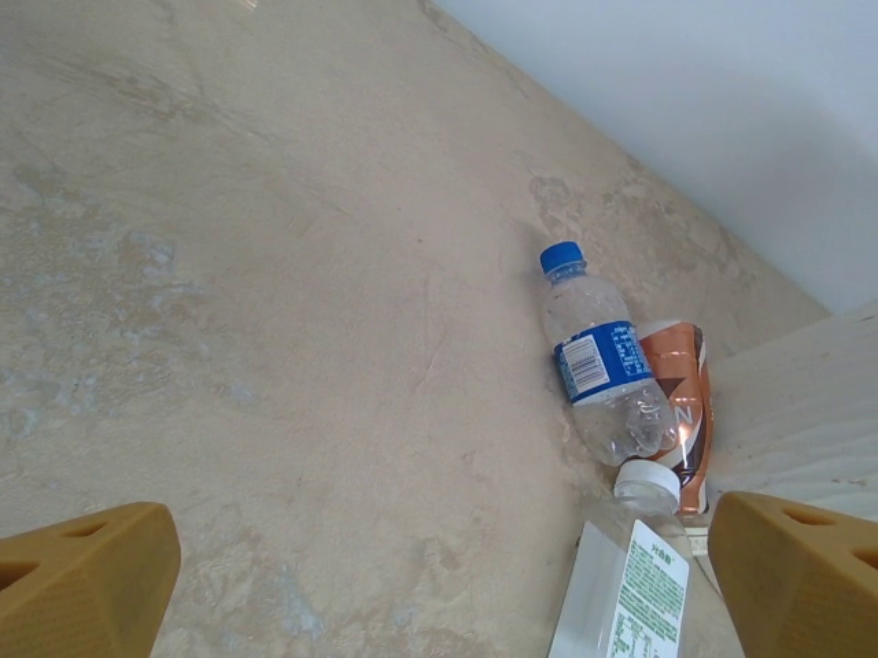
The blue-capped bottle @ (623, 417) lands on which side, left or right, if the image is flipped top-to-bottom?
Right.
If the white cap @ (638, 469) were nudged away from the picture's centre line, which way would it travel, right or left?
Right.
